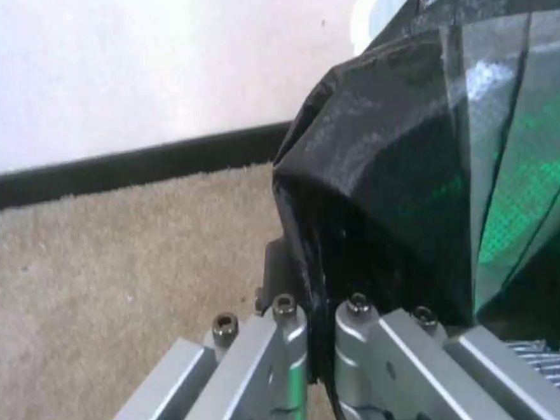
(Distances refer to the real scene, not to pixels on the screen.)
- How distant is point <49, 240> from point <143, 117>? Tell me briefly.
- My estimate is 20.3 centimeters.
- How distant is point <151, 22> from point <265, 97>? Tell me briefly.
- My estimate is 17.3 centimeters.
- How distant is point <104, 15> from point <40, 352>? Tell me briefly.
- My estimate is 32.4 centimeters.
